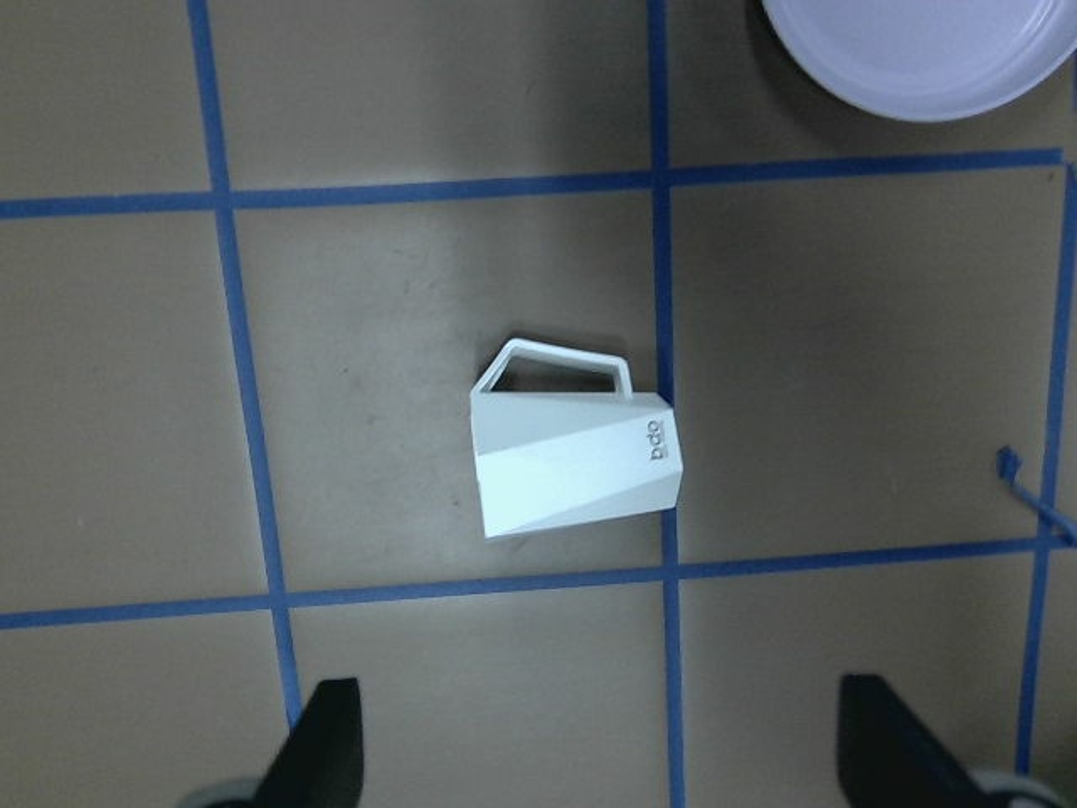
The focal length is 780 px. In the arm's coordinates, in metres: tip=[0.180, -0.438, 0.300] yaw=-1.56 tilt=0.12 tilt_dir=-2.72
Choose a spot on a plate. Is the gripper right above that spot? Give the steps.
Plate: at (906, 59)
Where the gripper would land: (543, 417)
Offset right in the picture ~ 0.201 m
Offset up in the picture ~ 0.182 m
Picture right, in the arm's axes = (cos(yaw), sin(yaw)) = (cos(-1.56), sin(-1.56)) = (0.011, -1.000)
Picture up, in the arm's axes = (-sin(yaw), cos(yaw)) = (1.000, 0.011)
Move = offset right * picture right + offset up * picture up = 0.201 * (0.011, -1.000) + 0.182 * (1.000, 0.011) = (0.184, -0.199) m
Goal = tip + move = (0.180, -0.438) + (0.184, -0.199) = (0.364, -0.637) m
Distance to move = sqrt(0.184**2 + (-0.199)**2) = 0.271 m
Lined up (within 0.02 m)? 0.271 >= 0.02, so no
